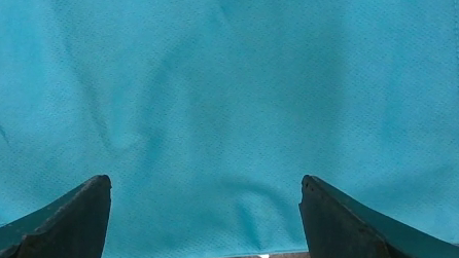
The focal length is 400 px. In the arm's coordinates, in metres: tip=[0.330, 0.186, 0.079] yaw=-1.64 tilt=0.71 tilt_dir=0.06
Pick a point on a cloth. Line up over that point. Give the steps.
Cloth: at (207, 44)
Going straight down, the gripper lands at: (218, 149)
Offset right in the image ~ -0.005 m
Offset up in the image ~ 0.054 m
Image right, in the arm's axes = (cos(yaw), sin(yaw)) = (cos(-1.64), sin(-1.64)) = (-0.069, -0.998)
Image up, in the arm's axes = (-sin(yaw), cos(yaw)) = (0.998, -0.069)
Move = offset right * image right + offset up * image up = -0.005 * (-0.069, -0.998) + 0.054 * (0.998, -0.069) = (0.054, 0.001) m
Target = tip + move = (0.330, 0.186) + (0.054, 0.001) = (0.384, 0.187) m
Distance to move = sqrt(0.054**2 + 0.001**2) = 0.054 m
Lined up to begin with (within 0.02 m)? 0.054 >= 0.02, so no
